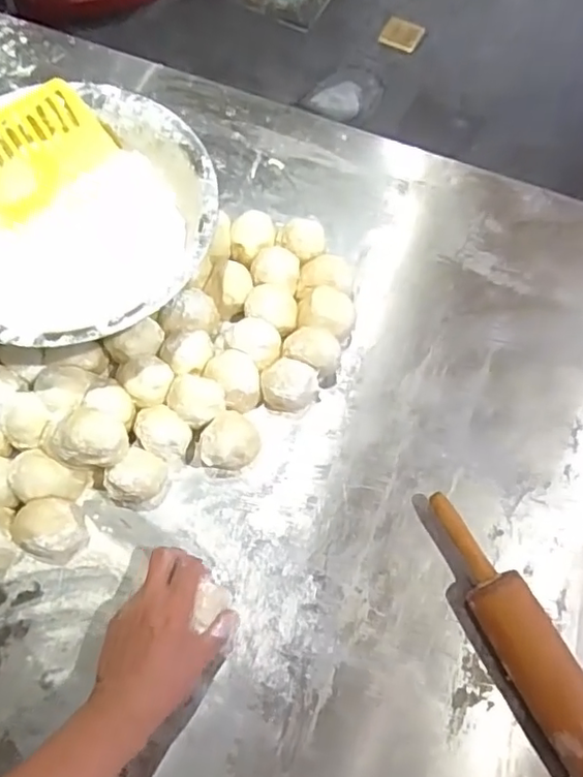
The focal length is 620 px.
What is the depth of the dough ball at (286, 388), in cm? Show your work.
Edges: (260, 385), (319, 385)
Real size ≈ 5.9 cm
Size in pixels = 319 - 260 = 59 px
Distance = focal length · real size / size in pixels = 620 · 5.9 / 59 = 62.0 cm
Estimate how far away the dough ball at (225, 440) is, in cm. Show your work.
Edges: (197, 443), (261, 443)
Real size ≈ 6.1 cm
Size in pixels = 261 - 197 = 64 px
Distance = focal length · real size / size in pixels = 620 · 6.1 / 64 = 59.1 cm
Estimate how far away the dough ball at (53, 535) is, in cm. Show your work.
Edges: (9, 530), (87, 530)
Real size ≈ 7.2 cm
Size in pixels = 87 - 9 = 78 px
Distance = focal length · real size / size in pixels = 620 · 7.2 / 78 = 57.2 cm
